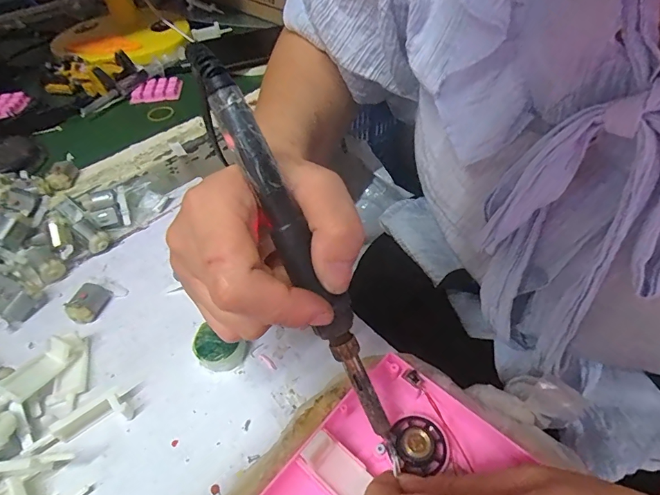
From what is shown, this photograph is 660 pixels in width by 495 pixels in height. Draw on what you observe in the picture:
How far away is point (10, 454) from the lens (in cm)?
24.0

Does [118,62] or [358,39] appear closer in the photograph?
[358,39]

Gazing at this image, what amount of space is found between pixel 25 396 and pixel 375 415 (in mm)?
214

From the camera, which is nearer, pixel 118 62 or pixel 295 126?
pixel 295 126

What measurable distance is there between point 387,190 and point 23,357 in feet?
2.193

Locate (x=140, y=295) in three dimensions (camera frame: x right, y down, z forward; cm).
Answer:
(-14.7, 3.7, 32.2)

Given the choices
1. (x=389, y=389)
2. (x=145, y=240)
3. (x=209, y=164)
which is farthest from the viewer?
(x=209, y=164)

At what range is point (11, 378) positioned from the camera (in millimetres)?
255

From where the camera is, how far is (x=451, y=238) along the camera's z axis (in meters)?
0.285

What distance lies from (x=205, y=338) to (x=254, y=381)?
0.043m

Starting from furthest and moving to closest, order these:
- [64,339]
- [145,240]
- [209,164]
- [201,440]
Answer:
[209,164], [145,240], [64,339], [201,440]

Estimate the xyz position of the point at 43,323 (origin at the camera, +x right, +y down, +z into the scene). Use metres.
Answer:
(-0.213, 0.057, 0.309)

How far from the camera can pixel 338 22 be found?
30.0 centimetres

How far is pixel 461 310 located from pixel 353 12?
24.1 cm

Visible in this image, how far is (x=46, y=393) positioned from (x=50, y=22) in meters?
0.821

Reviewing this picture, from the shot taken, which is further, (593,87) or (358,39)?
(358,39)

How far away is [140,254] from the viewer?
0.351 metres

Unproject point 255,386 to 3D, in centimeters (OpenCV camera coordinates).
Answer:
(-4.8, 8.9, 26.8)

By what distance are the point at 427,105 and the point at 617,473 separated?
0.275 m

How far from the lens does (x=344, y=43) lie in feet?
0.995

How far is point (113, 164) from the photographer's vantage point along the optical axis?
411mm

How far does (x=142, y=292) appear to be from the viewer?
324mm

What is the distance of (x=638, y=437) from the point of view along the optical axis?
0.290m
